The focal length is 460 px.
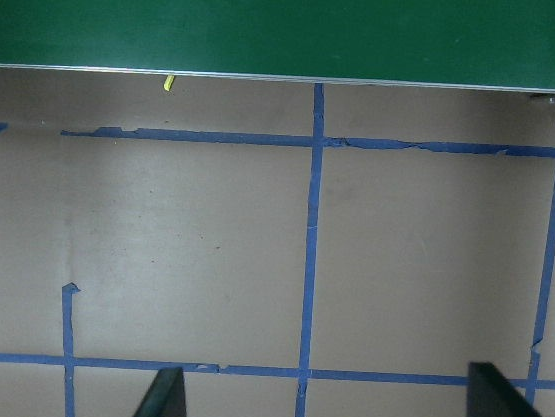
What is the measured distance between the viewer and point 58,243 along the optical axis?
477mm

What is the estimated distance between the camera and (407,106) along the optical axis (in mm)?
445

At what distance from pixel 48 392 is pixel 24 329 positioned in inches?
2.90

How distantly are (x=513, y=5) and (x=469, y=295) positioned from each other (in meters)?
0.274

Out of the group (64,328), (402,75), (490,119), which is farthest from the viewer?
(64,328)

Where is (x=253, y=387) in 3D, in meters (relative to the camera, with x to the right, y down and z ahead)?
(-0.025, 0.190, 0.492)

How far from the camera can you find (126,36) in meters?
0.375

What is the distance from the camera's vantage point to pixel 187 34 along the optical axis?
14.67 inches

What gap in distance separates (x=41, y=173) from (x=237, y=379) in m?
0.291

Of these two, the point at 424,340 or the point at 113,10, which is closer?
the point at 113,10

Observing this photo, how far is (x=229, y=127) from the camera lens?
454mm

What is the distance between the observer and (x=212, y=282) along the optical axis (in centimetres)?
47.7

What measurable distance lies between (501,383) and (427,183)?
1.140 feet

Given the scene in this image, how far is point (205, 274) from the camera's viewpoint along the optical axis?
0.476 m

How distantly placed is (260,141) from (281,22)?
0.121m

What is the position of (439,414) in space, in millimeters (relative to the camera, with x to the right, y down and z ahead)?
(173, 220, 489)

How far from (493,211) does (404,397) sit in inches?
8.51

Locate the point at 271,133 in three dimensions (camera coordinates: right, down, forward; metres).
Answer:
(-0.006, -0.074, 0.454)

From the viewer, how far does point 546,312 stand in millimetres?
470

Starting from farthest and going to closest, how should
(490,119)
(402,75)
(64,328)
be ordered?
(64,328), (490,119), (402,75)

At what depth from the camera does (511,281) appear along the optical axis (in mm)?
466

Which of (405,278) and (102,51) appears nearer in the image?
(102,51)
